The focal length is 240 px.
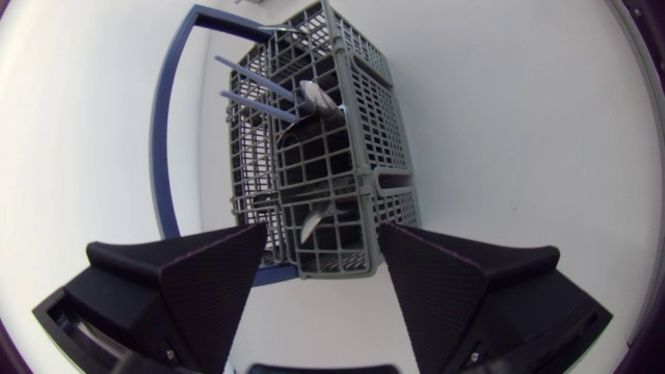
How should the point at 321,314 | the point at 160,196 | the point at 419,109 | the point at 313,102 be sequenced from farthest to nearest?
the point at 321,314 → the point at 419,109 → the point at 313,102 → the point at 160,196

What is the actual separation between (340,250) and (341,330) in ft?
0.733

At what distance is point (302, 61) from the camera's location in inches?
6.92

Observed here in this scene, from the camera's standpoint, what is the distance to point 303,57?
174 mm

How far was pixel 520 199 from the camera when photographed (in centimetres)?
16.2

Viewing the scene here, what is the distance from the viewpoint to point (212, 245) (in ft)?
0.199

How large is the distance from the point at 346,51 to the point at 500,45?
0.564ft

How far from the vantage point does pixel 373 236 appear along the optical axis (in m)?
0.133

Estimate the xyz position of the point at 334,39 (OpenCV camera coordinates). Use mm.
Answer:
(8, -95, 154)

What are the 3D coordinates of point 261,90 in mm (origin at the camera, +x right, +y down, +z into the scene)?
(-56, -73, 204)

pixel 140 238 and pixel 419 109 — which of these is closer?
pixel 419 109

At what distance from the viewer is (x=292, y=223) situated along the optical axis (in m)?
0.170

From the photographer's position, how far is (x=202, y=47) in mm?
617

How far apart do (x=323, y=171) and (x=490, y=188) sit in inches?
6.35

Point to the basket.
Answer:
(333, 156)

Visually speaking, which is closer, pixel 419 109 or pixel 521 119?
pixel 521 119

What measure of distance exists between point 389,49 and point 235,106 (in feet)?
0.629

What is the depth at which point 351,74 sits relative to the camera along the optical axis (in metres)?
0.163
